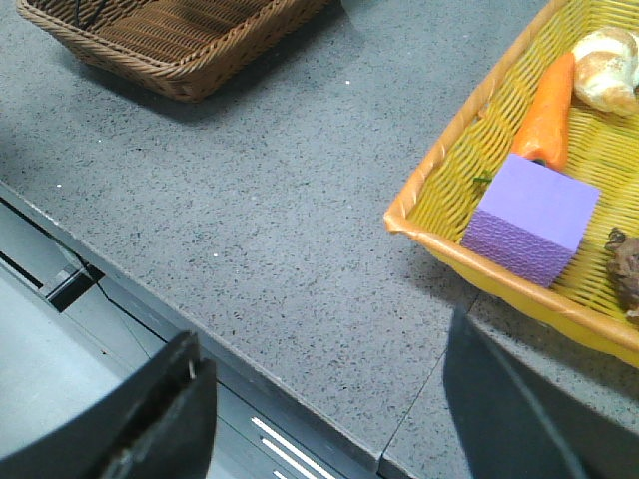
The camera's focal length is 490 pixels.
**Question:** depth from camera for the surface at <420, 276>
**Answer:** 35.6cm

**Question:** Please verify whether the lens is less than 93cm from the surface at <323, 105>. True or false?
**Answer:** true

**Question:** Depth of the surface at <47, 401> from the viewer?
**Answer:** 115.3cm

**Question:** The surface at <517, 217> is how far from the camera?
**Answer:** 29.5cm

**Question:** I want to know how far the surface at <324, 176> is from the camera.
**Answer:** 42.3cm

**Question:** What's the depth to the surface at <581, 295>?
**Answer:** 33.2cm

